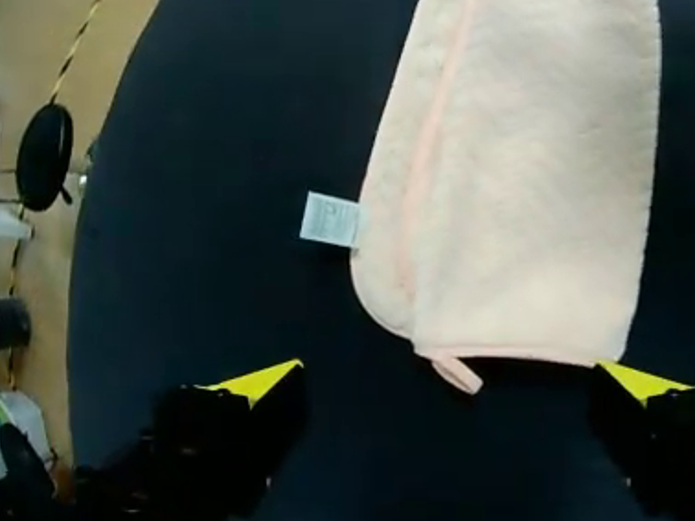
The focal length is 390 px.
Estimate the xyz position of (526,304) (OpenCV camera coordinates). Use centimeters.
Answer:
(10.7, 2.9, 21.8)

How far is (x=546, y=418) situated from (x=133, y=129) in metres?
0.428

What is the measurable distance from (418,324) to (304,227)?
0.097 metres

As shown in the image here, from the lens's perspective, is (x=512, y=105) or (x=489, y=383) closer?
(x=512, y=105)

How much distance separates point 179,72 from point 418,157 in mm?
232

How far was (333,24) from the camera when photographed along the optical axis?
27.7cm

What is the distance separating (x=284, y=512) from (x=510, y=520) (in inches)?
7.58

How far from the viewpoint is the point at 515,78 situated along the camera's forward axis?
220 mm

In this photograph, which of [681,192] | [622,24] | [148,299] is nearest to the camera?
[622,24]

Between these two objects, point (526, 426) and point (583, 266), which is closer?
point (583, 266)

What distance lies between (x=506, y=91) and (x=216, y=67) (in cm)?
24.0

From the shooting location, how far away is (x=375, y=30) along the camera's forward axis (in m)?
0.271

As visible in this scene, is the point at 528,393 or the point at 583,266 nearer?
the point at 583,266

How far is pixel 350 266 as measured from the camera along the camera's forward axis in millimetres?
277

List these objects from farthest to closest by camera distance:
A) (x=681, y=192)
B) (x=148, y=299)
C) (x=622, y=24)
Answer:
(x=148, y=299), (x=681, y=192), (x=622, y=24)

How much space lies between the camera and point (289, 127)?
284mm

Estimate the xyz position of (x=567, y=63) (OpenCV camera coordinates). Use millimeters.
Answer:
(144, -134, 209)

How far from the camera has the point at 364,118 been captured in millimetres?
274

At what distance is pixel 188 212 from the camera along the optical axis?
0.300m

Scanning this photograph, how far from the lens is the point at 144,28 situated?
12.22 inches

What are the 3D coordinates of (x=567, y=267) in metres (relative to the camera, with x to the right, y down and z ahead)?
(0.134, 0.007, 0.213)

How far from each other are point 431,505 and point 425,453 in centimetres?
5.3

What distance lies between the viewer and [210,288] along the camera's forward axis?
0.975ft
